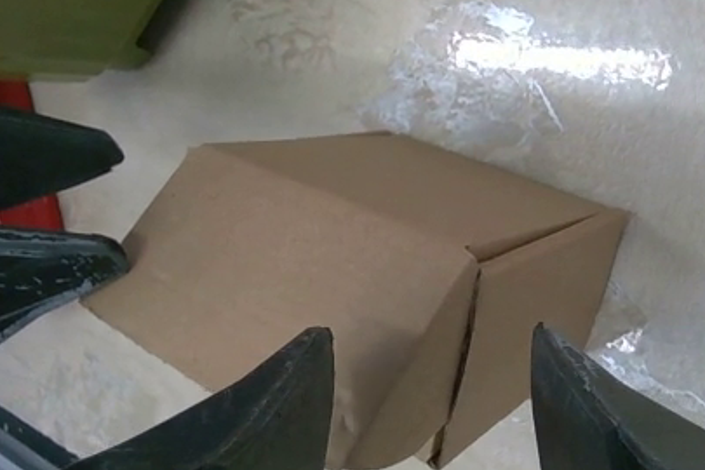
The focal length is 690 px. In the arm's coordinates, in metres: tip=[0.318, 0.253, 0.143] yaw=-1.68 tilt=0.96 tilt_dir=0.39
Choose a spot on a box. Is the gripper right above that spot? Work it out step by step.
Box: at (392, 241)
Where the gripper would land: (478, 324)
Offset right in the picture: about -0.020 m
Offset up in the picture: about 0.020 m
Picture right, in the arm's axes = (cos(yaw), sin(yaw)) = (cos(-1.68), sin(-1.68)) = (-0.109, -0.994)
Picture up, in the arm's axes = (-sin(yaw), cos(yaw)) = (0.994, -0.109)
Move = offset right * picture right + offset up * picture up = -0.020 * (-0.109, -0.994) + 0.020 * (0.994, -0.109) = (0.022, 0.018) m
Target = tip + move = (0.318, 0.253) + (0.022, 0.018) = (0.340, 0.271) m
Distance to move = sqrt(0.022^2 + 0.018^2) = 0.028 m
Lined up (within 0.02 m)? 0.028 >= 0.02, so no
